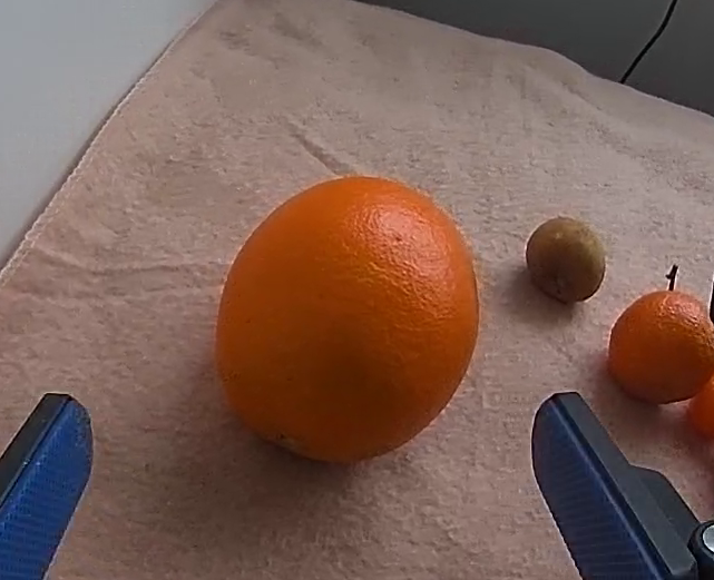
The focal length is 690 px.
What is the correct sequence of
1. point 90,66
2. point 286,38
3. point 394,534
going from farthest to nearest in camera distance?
1. point 286,38
2. point 90,66
3. point 394,534

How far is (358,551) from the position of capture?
0.158 m

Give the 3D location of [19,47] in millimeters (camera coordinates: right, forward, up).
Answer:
(-86, 152, 61)

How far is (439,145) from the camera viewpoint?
27.4 centimetres

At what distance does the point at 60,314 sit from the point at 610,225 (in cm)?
20.8

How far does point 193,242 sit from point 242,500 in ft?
0.286

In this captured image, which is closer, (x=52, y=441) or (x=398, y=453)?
(x=52, y=441)

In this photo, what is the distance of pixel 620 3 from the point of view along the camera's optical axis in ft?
1.449

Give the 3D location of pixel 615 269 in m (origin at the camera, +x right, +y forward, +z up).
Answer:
(0.099, 0.250, 0.006)

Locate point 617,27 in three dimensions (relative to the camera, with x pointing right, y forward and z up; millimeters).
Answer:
(196, 454, 189)

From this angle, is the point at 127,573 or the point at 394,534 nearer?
the point at 127,573

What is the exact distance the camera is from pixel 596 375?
0.696 feet

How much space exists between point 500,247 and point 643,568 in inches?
7.09

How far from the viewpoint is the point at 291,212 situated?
0.525 feet

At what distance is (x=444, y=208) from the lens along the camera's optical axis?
251 mm

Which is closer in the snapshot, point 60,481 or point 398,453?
point 60,481

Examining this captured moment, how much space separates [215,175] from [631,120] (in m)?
0.216

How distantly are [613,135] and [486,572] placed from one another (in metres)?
0.227

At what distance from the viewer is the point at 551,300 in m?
0.231

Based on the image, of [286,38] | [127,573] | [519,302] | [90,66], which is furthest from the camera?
[286,38]

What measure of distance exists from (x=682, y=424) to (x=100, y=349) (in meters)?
0.182

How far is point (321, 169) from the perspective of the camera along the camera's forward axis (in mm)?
250

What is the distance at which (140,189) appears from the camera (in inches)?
8.58
